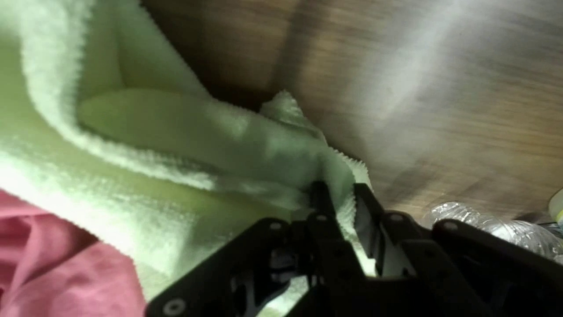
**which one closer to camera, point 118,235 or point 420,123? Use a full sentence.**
Checking point 118,235 against point 420,123, the one with less depth is point 118,235.

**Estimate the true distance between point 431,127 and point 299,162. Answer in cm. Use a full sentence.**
Point 431,127 and point 299,162 sit about 8.5 cm from each other.

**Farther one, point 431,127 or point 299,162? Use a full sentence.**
Between point 431,127 and point 299,162, the one lying at greater depth is point 431,127.

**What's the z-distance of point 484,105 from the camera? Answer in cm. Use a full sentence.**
As far as I can tell, point 484,105 is 17.3 cm from the camera.

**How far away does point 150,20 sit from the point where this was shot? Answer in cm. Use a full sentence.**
Measured from the camera, point 150,20 is 11.9 cm away.

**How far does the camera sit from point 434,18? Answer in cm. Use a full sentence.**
Point 434,18 sits 13.1 cm from the camera.

